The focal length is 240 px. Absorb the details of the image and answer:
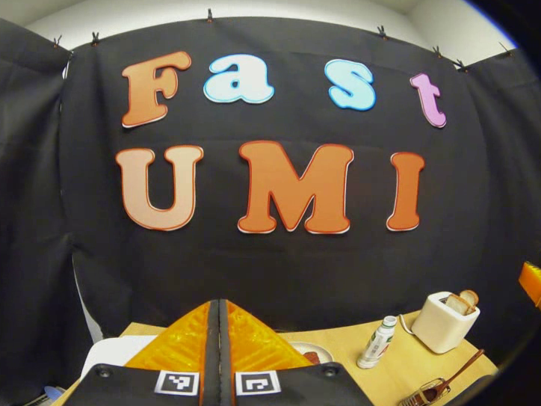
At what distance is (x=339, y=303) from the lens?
73.3 centimetres

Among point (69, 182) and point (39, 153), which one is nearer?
point (39, 153)

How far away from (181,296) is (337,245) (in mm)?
571

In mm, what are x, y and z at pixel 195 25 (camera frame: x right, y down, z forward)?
(-243, -831, 682)

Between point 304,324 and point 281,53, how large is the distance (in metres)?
1.079

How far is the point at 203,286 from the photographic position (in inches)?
29.28

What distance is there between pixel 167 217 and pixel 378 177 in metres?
0.702

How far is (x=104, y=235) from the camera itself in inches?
30.07

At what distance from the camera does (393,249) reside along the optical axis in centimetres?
71.5

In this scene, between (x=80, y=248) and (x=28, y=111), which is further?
(x=80, y=248)

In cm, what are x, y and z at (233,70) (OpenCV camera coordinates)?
(-10.0, -52.0, 70.5)

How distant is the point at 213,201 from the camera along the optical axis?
2.369ft

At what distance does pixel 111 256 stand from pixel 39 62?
1024 millimetres

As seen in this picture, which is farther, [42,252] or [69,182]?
[69,182]

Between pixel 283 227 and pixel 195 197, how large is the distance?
0.296 m

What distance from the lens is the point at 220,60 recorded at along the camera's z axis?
2.282 feet

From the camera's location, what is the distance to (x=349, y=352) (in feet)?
1.870

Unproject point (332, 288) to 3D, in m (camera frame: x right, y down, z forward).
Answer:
(0.220, 0.315, 0.729)

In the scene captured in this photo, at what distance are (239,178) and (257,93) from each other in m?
0.322

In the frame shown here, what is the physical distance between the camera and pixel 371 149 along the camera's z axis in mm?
703

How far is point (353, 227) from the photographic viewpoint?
71.5 centimetres
